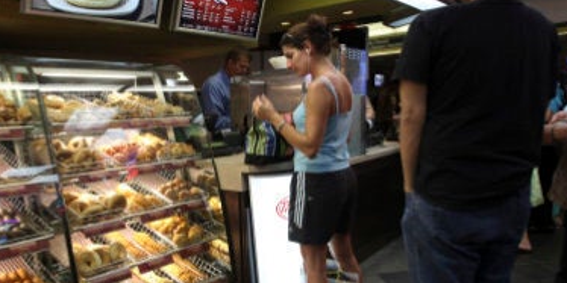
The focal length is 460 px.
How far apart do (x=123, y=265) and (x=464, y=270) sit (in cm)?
186

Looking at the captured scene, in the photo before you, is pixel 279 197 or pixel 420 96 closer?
pixel 420 96

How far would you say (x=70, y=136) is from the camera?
2694 millimetres

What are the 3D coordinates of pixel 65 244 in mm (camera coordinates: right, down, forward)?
(-1152, 545, 2292)

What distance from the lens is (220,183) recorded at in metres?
3.27

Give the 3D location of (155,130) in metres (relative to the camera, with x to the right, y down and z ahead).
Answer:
(-0.98, -0.08, 3.42)

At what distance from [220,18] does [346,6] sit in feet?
6.48

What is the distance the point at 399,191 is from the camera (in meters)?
5.74

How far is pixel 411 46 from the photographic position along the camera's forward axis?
1865mm

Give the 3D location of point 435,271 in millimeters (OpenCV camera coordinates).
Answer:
(594, 518, 1874)

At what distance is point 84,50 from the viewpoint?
5.66 meters

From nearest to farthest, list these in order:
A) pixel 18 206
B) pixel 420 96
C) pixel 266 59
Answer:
pixel 420 96 < pixel 18 206 < pixel 266 59

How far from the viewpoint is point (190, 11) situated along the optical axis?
4897 mm

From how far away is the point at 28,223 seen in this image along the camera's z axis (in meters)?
2.31

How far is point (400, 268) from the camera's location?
4672mm

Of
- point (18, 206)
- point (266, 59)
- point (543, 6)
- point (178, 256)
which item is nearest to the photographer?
point (18, 206)

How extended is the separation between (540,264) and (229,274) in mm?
3398

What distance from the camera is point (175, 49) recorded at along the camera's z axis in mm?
6490

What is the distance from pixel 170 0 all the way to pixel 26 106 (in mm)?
3255

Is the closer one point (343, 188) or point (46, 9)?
point (343, 188)

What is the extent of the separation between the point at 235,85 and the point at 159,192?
301 centimetres

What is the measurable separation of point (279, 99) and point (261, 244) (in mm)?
2945

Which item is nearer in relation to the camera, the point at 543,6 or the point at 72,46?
the point at 72,46
